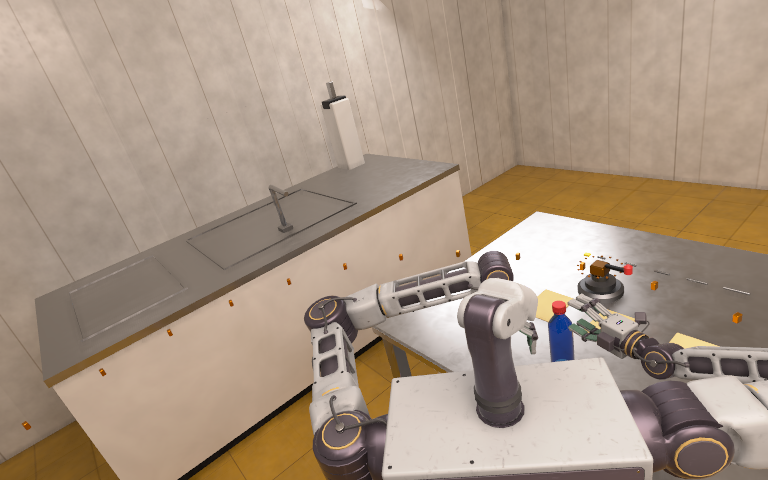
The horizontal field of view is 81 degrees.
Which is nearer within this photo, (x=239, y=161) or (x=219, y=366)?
(x=219, y=366)

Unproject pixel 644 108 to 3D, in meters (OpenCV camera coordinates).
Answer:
(2.341, -1.182, 4.037)

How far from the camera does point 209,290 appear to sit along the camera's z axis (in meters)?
2.214

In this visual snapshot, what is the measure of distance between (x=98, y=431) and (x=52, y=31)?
2148 millimetres

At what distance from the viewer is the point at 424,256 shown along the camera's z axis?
3.071m

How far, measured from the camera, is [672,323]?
4.545 feet

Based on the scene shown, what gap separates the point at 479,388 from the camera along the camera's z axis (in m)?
0.619

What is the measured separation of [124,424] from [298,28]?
9.223ft

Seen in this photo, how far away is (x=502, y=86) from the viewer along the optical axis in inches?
194.11

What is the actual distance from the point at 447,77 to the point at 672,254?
125.91 inches

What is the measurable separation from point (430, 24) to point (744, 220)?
9.842 ft

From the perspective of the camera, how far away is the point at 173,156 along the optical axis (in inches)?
118.71

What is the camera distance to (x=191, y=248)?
2788 millimetres

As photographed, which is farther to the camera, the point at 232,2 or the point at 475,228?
the point at 475,228

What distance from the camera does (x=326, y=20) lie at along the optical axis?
3488mm

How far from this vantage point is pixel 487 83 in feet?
15.653

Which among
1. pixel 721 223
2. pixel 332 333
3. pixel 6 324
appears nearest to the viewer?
pixel 332 333

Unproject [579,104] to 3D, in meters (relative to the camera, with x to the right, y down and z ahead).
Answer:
(1.950, -1.352, 4.481)

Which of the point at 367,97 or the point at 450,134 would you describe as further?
the point at 450,134

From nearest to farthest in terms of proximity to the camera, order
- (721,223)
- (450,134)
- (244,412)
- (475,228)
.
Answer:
(244,412), (721,223), (475,228), (450,134)

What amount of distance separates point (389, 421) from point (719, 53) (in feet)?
13.619

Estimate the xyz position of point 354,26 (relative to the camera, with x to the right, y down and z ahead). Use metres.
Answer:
(-0.240, -1.735, 3.650)

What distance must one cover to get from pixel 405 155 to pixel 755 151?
9.284ft
